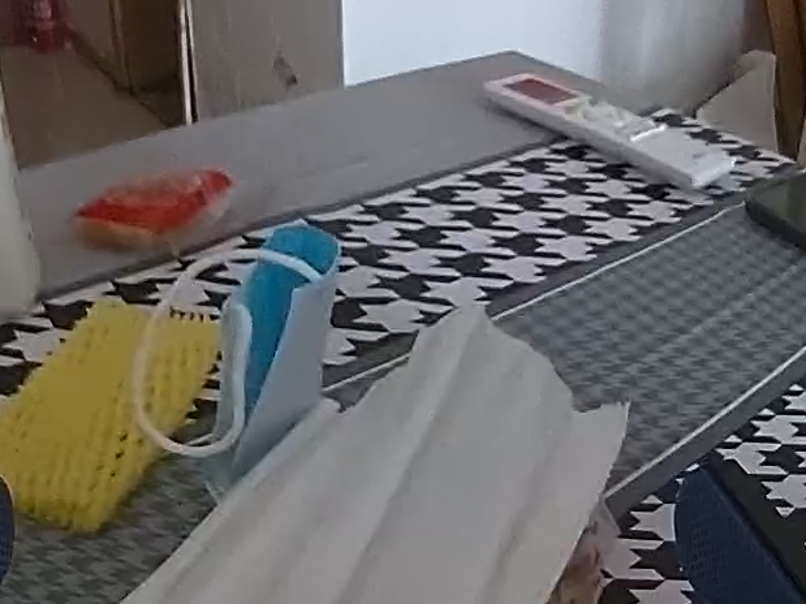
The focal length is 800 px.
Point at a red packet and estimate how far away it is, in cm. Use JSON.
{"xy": [155, 208], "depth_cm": 40.4}
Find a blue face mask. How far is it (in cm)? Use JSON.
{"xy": [279, 332], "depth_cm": 22.5}
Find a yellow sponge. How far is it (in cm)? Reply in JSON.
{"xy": [103, 423], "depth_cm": 27.7}
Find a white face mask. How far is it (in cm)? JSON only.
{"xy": [403, 514], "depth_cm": 19.6}
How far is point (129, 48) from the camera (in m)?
2.798
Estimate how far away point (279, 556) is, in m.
0.195
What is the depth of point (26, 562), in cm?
23.5
